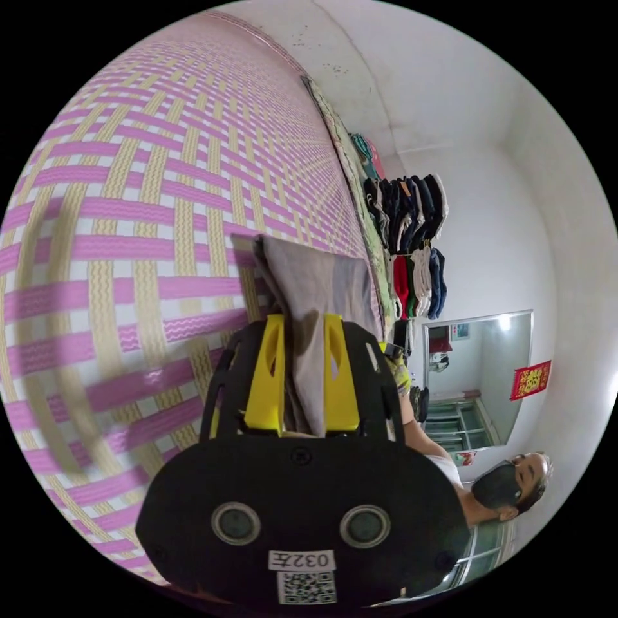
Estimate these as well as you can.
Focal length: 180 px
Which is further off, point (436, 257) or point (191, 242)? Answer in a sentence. Between point (436, 257) and point (191, 242), the greater distance from the camera belongs to point (436, 257).
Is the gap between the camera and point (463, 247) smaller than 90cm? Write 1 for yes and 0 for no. 0
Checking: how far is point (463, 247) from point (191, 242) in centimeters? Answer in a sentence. In the real scene, point (463, 247) and point (191, 242) are separated by 269.0cm, point to point.
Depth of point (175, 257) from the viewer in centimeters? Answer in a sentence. From the viewpoint of this photo, point (175, 257) is 11.0cm away.
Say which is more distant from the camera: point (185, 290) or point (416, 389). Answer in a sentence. Measured from the camera, the farther of point (185, 290) and point (416, 389) is point (416, 389).
